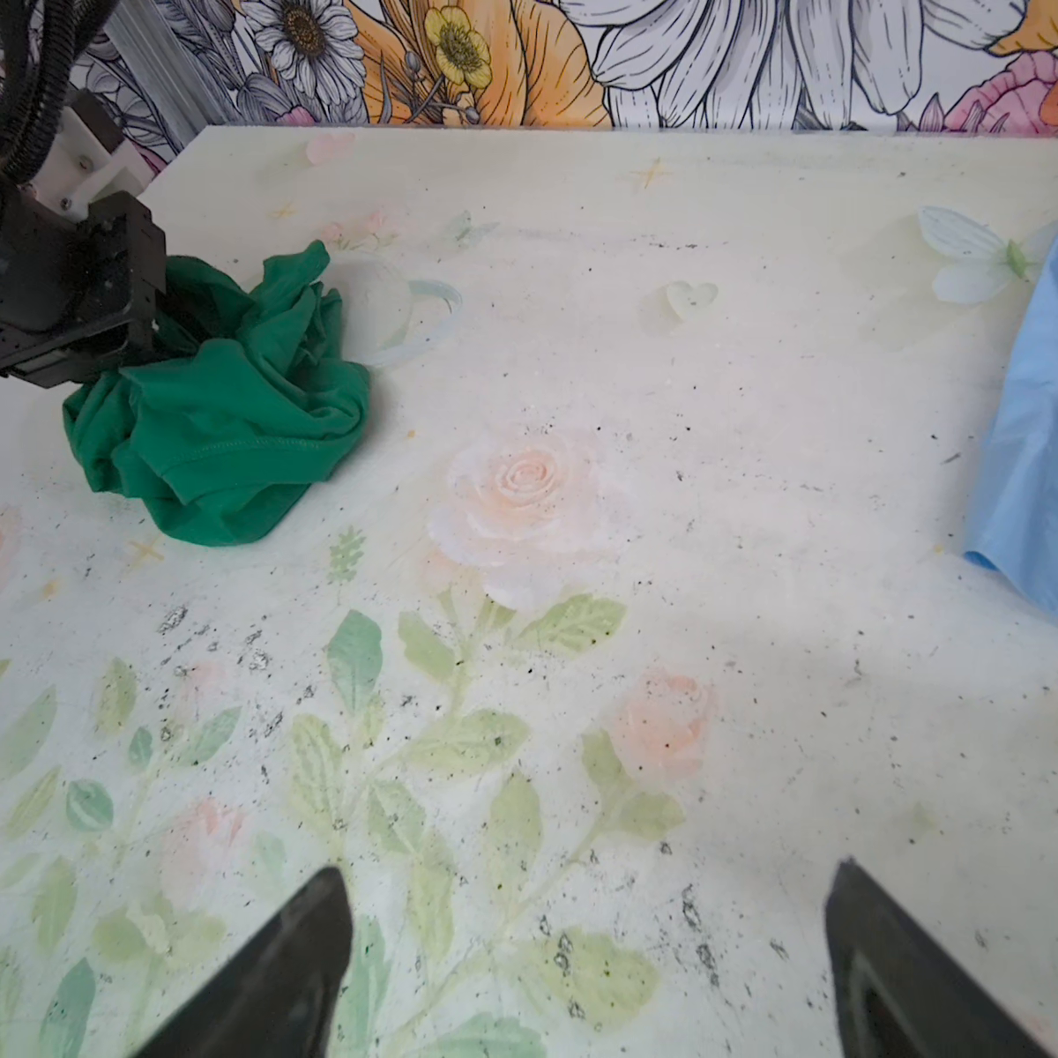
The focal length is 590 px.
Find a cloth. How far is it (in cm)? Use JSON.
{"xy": [212, 431], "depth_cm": 32.2}
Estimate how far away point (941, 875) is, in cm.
22.0
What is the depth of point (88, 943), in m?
0.267
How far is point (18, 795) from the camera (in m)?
0.309
